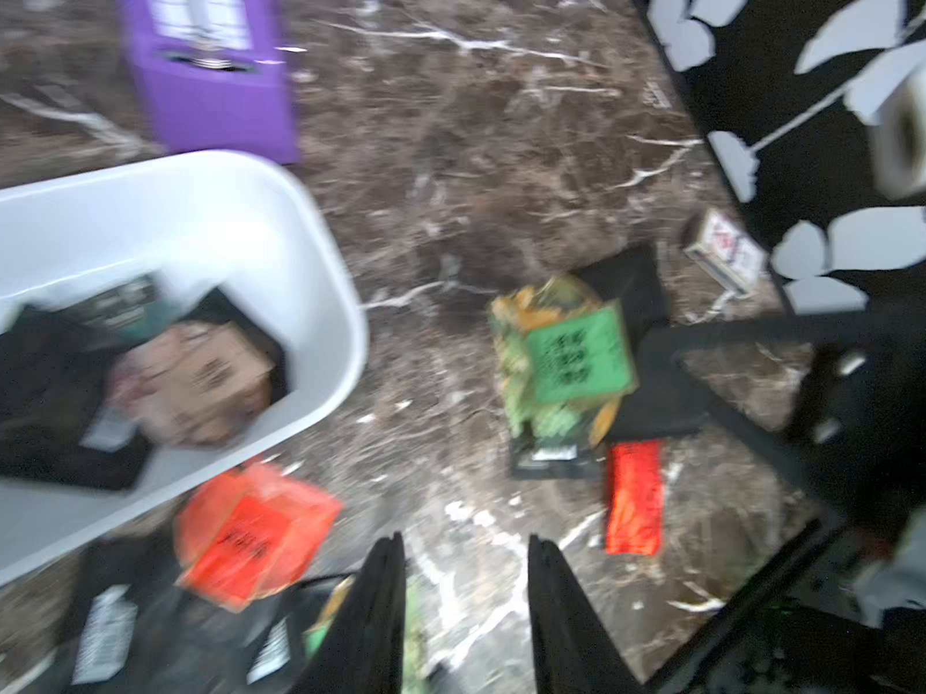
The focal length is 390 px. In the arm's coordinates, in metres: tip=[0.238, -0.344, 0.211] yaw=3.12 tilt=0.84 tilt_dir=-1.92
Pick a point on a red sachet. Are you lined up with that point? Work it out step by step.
Red sachet: pixel (254, 541)
Where the gripper would land if lowered vertically: (379, 501)
Error right in the picture: about -0.075 m
Error up in the picture: about -0.019 m
Picture right, in the arm's axes = (cos(yaw), sin(yaw)) = (cos(3.12), sin(3.12)) = (-1.000, 0.022)
Picture up, in the arm's axes = (-sin(yaw), cos(yaw)) = (-0.022, -1.000)
Move = error right * picture right + error up * picture up = -0.075 * (-1.000, 0.022) + (-0.019) * (-0.022, -1.000) = (0.075, 0.017) m
Goal = tip + move = (0.238, -0.344) + (0.075, 0.017) = (0.313, -0.327) m
Length of the move = sqrt(0.075^2 + 0.017^2) = 0.077 m
Lined up (within 0.02 m)? 0.077 >= 0.02, so no
